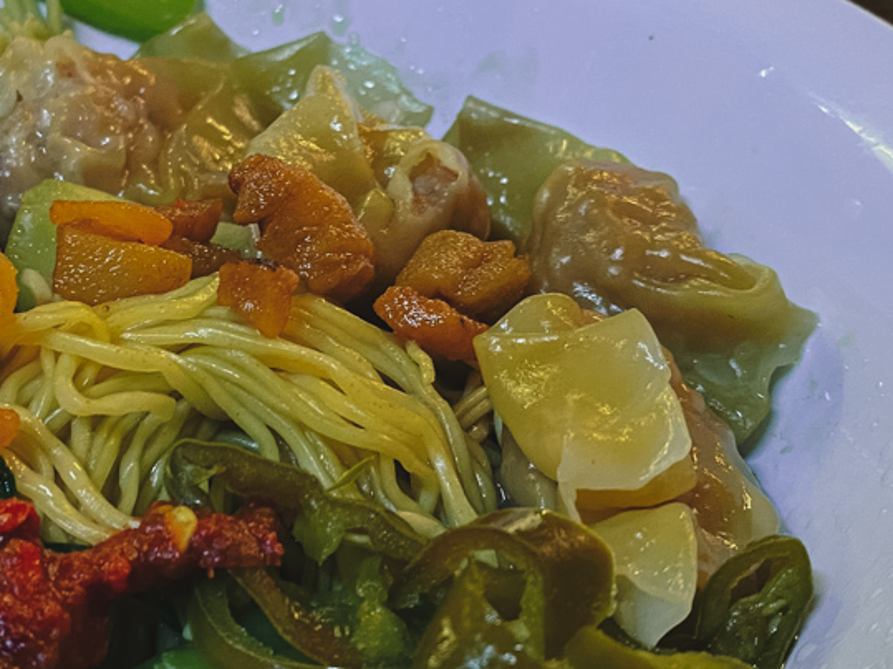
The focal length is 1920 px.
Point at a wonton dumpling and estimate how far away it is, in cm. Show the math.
Position in the image: (666, 282)
Edges: (547, 179), (777, 370)
Size in the image = sqrt((777 - 547)^2 + (370 - 179)^2) = 299 px
Actual size ≈ 3.6 cm
Distance = focal length * actual size / size in the image = 1920 * 3.6 / 299 = 23.1 cm
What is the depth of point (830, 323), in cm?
22.7
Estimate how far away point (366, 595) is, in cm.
19.6
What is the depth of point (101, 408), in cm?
22.0
